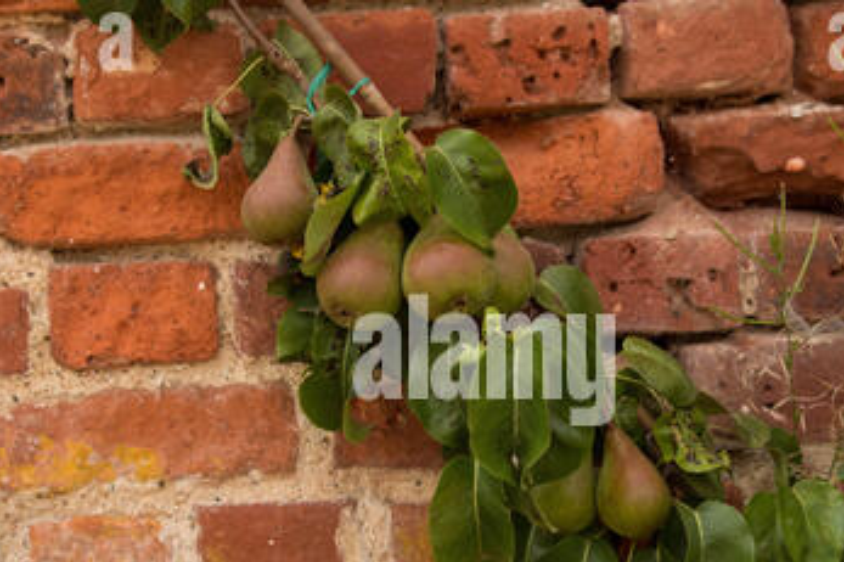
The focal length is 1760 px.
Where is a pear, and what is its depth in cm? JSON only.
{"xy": [631, 490], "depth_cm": 109.9}
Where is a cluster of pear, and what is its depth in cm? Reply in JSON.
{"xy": [387, 254], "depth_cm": 108.2}
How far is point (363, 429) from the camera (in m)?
1.152
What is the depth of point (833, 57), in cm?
118.8
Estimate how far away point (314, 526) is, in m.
1.192
